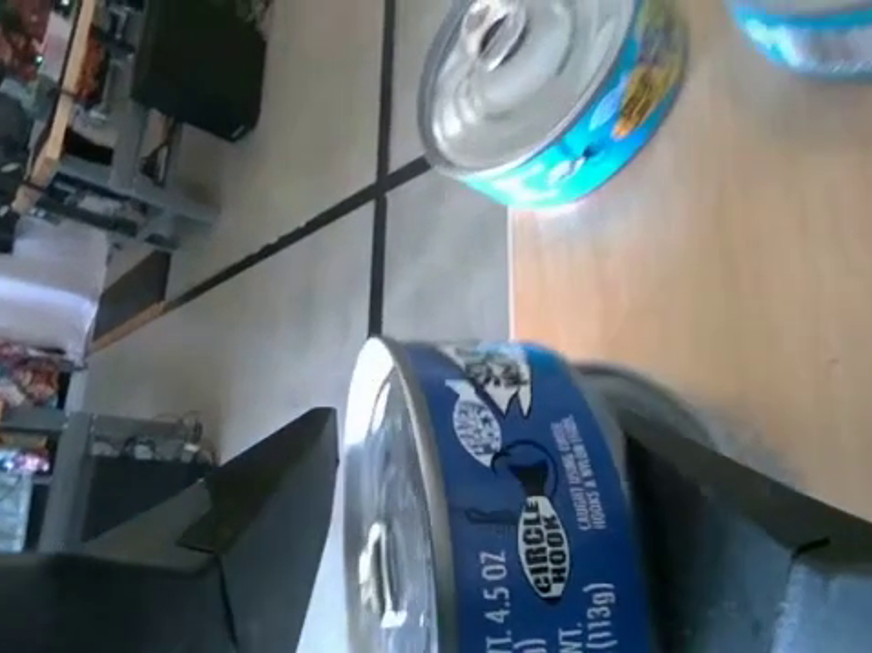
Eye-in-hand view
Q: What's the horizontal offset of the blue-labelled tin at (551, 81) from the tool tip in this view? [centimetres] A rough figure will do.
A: right 3
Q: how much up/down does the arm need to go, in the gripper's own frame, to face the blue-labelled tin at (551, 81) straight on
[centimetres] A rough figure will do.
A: up 7
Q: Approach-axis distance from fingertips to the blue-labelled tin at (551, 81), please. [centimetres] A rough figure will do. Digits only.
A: 8
